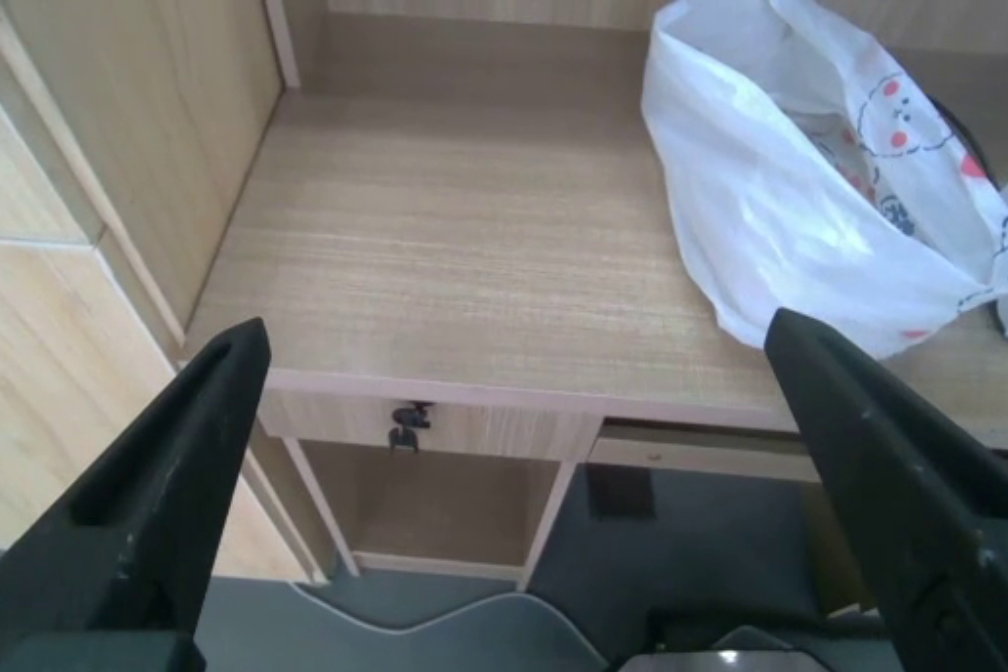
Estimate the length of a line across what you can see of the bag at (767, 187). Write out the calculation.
Real span ≈ 20.2 cm
Opposite edges: (678, 236), (928, 100)
Apparent span = √((928 - 678)² + (236 - 100)²) = 285 px
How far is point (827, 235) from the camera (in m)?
0.393
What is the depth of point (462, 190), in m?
0.562
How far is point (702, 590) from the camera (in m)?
1.072
